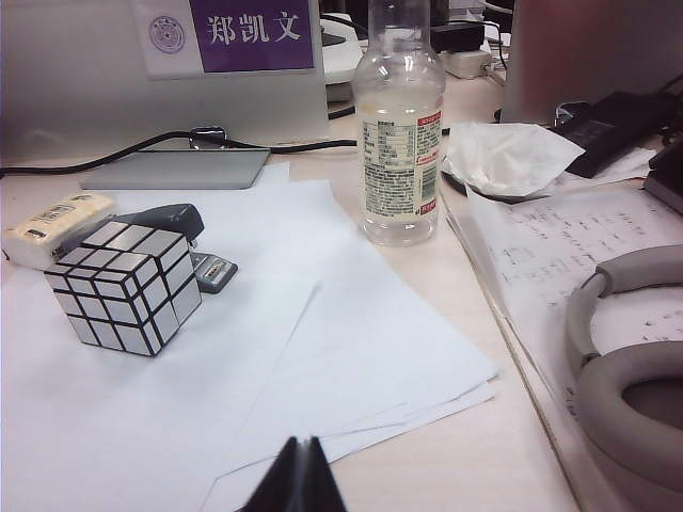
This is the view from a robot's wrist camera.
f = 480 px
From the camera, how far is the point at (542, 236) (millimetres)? 384
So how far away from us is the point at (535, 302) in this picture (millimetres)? 322
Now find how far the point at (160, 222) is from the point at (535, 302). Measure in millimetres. 257
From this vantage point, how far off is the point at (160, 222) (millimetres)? 329
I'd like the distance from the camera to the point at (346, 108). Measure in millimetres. 683
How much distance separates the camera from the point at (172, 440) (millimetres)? 250
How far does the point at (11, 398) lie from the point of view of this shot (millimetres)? 279
